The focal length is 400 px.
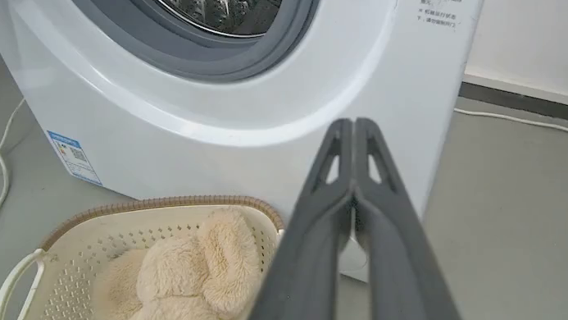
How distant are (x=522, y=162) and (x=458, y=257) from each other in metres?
0.276

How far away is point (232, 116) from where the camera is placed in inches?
19.46

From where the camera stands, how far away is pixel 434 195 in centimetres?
72.6

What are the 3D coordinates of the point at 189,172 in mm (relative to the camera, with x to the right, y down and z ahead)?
(-130, 15, 591)

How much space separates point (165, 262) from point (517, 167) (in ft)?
2.137

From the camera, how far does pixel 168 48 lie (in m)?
0.486

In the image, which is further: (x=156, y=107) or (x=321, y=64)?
(x=156, y=107)

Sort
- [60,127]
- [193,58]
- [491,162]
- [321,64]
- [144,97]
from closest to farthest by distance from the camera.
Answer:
1. [321,64]
2. [193,58]
3. [144,97]
4. [60,127]
5. [491,162]

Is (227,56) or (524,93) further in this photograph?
(524,93)

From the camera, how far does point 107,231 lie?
58.5cm

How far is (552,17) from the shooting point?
0.688 metres

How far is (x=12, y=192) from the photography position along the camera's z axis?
0.811 meters

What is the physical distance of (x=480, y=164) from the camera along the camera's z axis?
0.765 meters

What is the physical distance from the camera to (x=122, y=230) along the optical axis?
58.9 centimetres

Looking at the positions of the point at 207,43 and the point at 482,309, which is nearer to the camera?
the point at 207,43

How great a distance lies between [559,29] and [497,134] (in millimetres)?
250

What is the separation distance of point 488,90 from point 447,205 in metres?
0.324

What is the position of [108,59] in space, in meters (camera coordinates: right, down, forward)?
(-0.221, -0.129, 0.529)

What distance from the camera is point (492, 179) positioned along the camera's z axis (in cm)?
74.0

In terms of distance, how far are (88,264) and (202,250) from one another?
0.538ft

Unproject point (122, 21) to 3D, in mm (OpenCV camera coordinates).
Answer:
(-192, -165, 489)

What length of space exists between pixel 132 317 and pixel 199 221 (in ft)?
0.440

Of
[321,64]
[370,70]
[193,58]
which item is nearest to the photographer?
[370,70]
